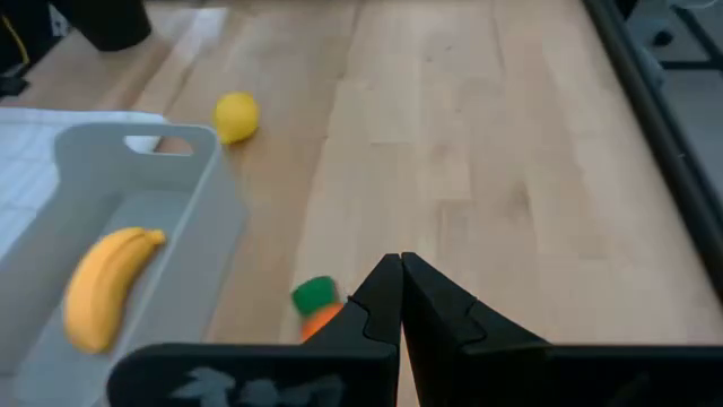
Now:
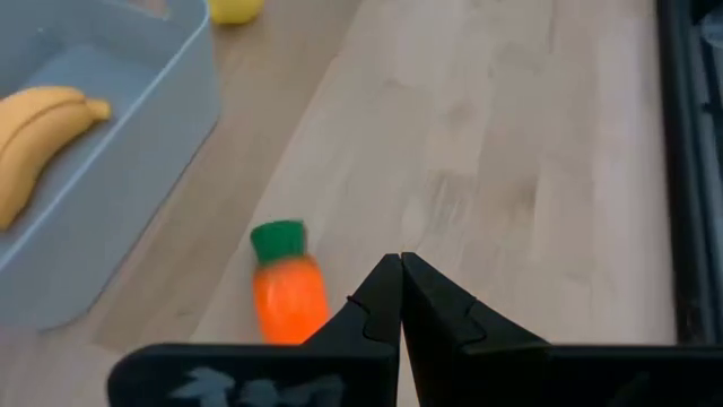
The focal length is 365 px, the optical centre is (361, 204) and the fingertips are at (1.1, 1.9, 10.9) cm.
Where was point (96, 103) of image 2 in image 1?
[153, 232]
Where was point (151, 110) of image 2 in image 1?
[194, 222]
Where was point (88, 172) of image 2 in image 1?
[160, 279]
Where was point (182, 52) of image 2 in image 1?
[206, 173]
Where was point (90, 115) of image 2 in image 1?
[151, 242]
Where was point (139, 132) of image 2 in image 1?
[189, 241]
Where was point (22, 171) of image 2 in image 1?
[112, 297]
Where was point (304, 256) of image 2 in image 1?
[339, 301]
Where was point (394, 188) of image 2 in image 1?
[402, 227]
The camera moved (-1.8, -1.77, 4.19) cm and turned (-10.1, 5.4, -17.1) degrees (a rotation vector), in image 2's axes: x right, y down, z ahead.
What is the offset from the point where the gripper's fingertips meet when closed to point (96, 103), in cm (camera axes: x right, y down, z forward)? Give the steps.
Match in image 1: (153, 232)
Lens distortion: small
With the camera's turn undone = (153, 232) rotated by (10.1, -5.4, 17.1) degrees = (112, 95)
Shift in x = 112 − 96 = 16 px
Pixels from centre = 112 − 361 = -249 px
Depth = (focal length × move right − pixels from centre × move ahead) / shift = (365 × (-1.8) − (-249) × 4.19) / 16 = (-657 − (-1043.31)) / 16 = 386.31 / 16 = 24.1 cm
Right of the camera ≈ -17.7 cm
Down from the camera ≈ -6.8 cm
From the fingertips = (right, down, depth) − fingertips = (-17.7, -6.8, 24.1) − (1.1, 1.9, 10.9) = (-18.8, -8.7, 13.2) cm
Between the fingers? no
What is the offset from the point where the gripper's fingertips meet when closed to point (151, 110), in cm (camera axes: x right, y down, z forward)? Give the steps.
Match in image 1: (194, 222)
Lens distortion: small
With the camera's turn undone = (194, 222) rotated by (10.1, -5.4, 17.1) degrees = (159, 99)
Shift in y = 99 − 110 = -11 px
Pixels from centre = 99 − 204 = -105 px
Depth = (focal length × move down − pixels from centre × move ahead) / shift = (365 × (-1.77) − (-105) × 4.19) / (-11) = (-646.05 − (-439.95)) / (-11) = -206.1 / (-11) = 18.7 cm
Right of the camera = (x − centre x) × depth / focal length = (151 − 361) × 18.7 / 365 = -10.8 cm
Down from the camera = (y − centre y) × depth / focal length = (110 − 204) × 18.7 / 365 = -4.8 cm
From the fingertips = (right, down, depth) − fingertips = (-10.8, -4.8, 18.7) − (1.1, 1.9, 10.9) = (-11.9, -6.7, 7.8) cm
Between the fingers? no
